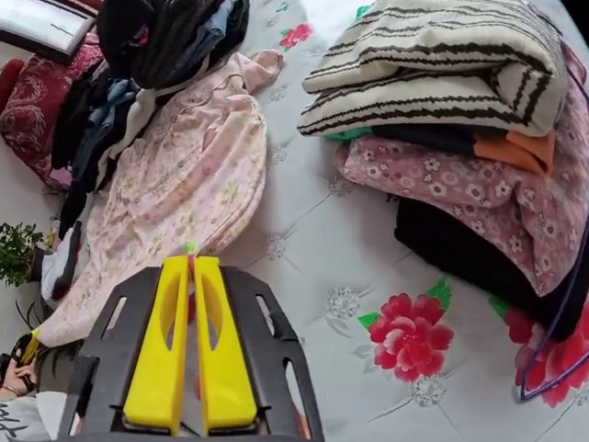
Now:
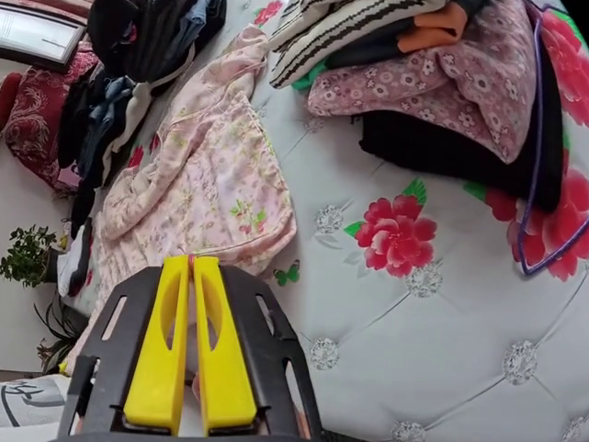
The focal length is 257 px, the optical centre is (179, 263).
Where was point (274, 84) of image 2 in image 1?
[303, 130]
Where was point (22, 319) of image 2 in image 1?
[3, 317]
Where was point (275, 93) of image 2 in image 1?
[300, 138]
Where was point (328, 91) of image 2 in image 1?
[372, 166]
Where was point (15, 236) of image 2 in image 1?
[1, 231]
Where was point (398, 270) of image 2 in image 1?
[405, 374]
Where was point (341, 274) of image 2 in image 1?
[346, 365]
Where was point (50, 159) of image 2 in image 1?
[43, 153]
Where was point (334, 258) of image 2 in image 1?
[343, 346]
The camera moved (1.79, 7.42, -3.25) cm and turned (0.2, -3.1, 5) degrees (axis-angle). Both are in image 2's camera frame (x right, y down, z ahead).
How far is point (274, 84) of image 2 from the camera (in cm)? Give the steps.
Same point in image 1: (303, 130)
Lens distortion: too large to triangulate
Estimated depth ~ 28.6 cm
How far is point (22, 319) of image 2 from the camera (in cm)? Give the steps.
Same point in image 1: (3, 317)
Lens distortion: too large to triangulate
Estimated depth ~ 163.5 cm
